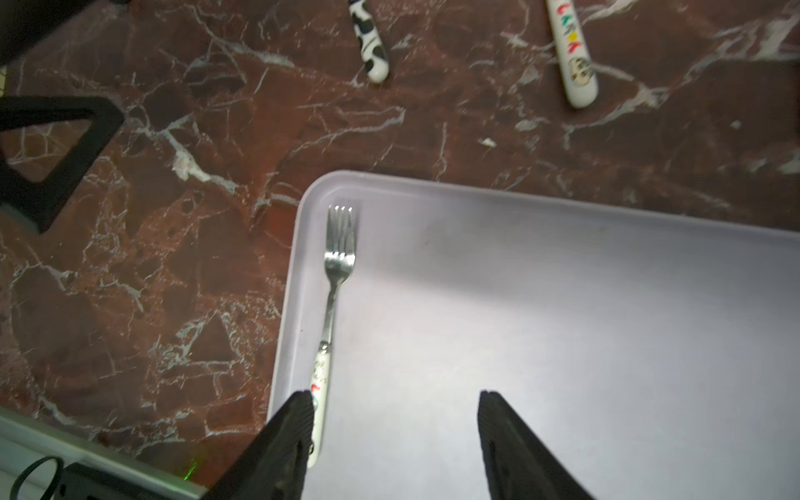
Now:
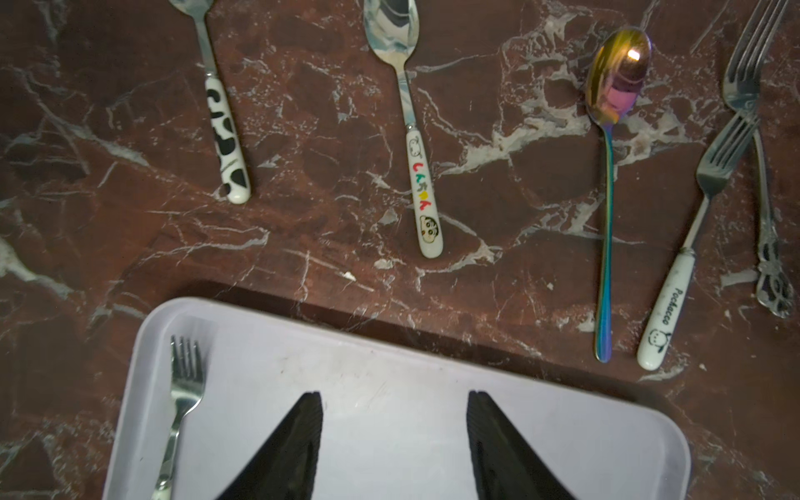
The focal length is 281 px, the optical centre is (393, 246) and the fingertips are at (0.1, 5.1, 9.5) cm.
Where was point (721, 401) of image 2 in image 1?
out of view
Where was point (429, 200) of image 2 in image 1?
[579, 41]
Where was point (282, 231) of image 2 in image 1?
[418, 107]
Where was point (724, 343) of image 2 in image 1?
out of view
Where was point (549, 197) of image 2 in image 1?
[727, 21]
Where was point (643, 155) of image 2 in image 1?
out of view
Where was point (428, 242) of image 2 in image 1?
[580, 85]
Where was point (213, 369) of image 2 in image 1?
[361, 244]
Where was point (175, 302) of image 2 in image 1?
[329, 176]
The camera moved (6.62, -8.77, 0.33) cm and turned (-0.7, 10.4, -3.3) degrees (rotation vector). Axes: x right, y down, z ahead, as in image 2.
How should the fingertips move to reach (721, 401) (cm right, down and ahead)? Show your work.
Same point in image 1: out of view, so can't triangulate
Depth ≈ 20.4 cm
Right of the camera ≈ 23.9 cm
Down from the camera ≈ 10.6 cm
Offset = (right, down, depth) - fingertips = (23.9, 10.6, 20.4) - (0.1, 5.1, 9.5) = (23.8, 5.5, 10.9) cm
Is that point where the fingertips would close? no
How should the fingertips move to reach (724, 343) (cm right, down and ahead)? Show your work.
Same point in image 1: out of view, so can't triangulate
Depth ≈ 20.4 cm
Right of the camera ≈ 24.1 cm
Down from the camera ≈ 6.6 cm
Offset = (right, down, depth) - fingertips = (24.1, 6.6, 20.4) - (0.1, 5.1, 9.5) = (24.0, 1.5, 10.9) cm
Is that point where the fingertips would close? no
